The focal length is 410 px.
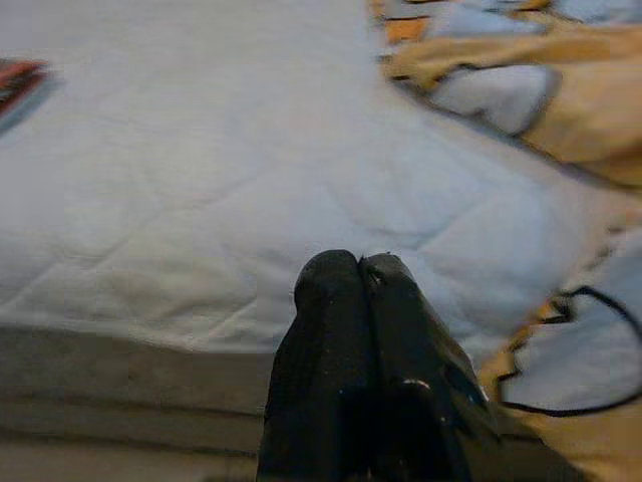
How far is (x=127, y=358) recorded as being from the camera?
434mm

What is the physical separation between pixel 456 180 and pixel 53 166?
0.392m

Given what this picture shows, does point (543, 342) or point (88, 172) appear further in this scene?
point (88, 172)

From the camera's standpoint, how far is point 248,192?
1.213 feet

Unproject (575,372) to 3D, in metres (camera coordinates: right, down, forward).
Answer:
(0.197, 0.102, 0.320)

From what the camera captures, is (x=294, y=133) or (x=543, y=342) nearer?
(x=543, y=342)

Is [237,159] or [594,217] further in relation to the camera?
[237,159]

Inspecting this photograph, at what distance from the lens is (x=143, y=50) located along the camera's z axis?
0.546 m

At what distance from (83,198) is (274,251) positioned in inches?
7.64

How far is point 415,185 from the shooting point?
35.8cm

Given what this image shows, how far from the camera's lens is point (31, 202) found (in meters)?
0.384

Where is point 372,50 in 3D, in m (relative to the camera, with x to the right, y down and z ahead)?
(0.057, -0.233, 0.495)

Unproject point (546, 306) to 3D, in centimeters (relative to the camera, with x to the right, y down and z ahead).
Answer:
(17.6, 5.1, 32.5)

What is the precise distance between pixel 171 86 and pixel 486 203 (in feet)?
1.243

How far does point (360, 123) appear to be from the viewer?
408mm

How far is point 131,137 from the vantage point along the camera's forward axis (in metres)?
0.426

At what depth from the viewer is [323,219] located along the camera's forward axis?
1.156 ft

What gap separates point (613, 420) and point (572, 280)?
11.2 centimetres

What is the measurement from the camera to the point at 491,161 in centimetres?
36.0

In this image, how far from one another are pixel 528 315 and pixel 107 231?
0.371 meters

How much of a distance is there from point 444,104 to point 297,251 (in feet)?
0.662
